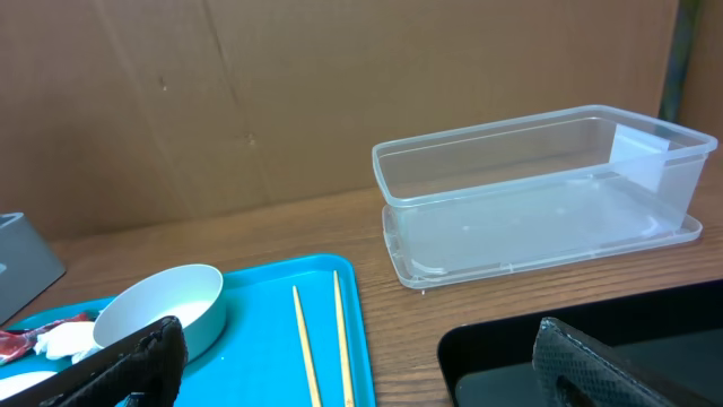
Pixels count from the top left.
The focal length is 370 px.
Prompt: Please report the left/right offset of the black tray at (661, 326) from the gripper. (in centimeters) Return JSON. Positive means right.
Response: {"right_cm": 22.9}

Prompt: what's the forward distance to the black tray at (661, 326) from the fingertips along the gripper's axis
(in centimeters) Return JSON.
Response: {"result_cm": 14.1}

